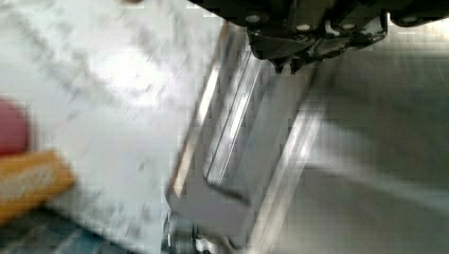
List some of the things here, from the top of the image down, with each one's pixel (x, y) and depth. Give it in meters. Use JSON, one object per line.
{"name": "red round object", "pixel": [14, 128], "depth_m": 0.372}
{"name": "orange box", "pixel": [29, 180], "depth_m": 0.330}
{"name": "blue checkered cloth", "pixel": [41, 231], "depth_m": 0.383}

